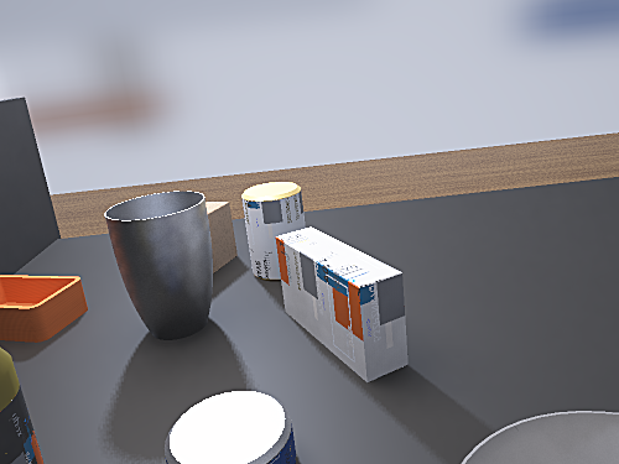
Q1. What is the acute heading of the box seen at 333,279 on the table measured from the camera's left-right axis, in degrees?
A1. 62°

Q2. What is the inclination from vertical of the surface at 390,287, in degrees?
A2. 0°

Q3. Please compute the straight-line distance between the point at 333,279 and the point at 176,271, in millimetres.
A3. 160 millimeters

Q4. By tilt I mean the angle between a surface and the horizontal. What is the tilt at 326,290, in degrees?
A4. 90°

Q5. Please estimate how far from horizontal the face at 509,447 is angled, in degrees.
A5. 38°

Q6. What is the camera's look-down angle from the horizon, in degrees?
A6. 19°

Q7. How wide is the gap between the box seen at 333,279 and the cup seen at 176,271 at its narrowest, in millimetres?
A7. 67 millimeters

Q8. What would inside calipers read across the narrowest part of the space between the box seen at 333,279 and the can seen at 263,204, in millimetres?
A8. 70 millimeters

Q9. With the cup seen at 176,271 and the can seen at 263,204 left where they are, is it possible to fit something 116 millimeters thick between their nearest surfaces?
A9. No

